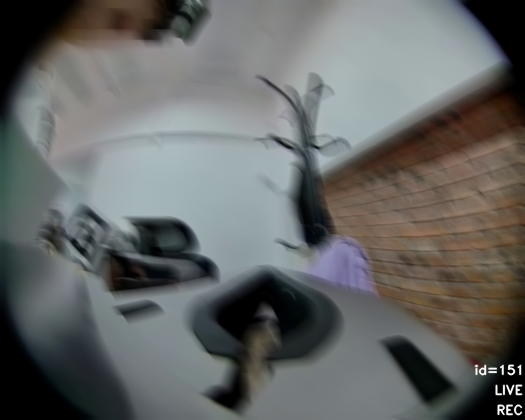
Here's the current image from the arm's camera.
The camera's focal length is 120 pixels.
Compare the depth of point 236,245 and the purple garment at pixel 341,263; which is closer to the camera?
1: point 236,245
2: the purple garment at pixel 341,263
2
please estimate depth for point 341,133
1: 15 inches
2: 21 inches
2
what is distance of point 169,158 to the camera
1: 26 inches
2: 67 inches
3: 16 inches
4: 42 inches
4
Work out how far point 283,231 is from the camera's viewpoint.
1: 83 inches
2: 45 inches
2
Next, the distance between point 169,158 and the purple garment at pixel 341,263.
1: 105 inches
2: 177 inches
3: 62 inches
3
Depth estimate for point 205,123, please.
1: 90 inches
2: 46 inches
2
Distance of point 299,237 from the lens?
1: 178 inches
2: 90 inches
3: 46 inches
3
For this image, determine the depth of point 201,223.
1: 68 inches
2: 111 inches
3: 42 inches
3
